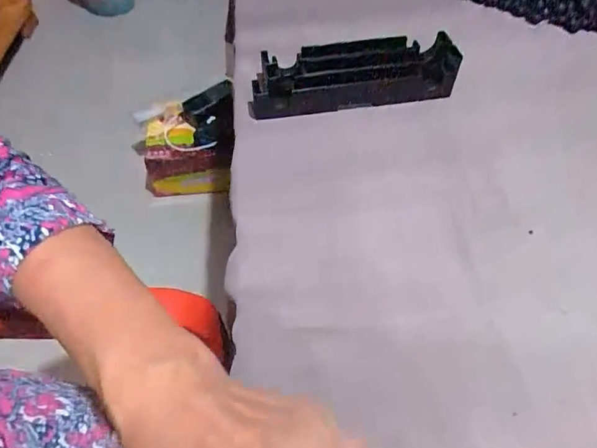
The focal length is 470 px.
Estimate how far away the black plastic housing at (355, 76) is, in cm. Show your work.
Opposite edges: (251, 83), (462, 59)
True size ≈ 21.3 cm
Apparent size = sqrt((462 - 251)^2 + (83 - 59)^2) = 212 px
Depth = focal length * true size / apparent size = 470 * 21.3 / 212 = 47.2 cm
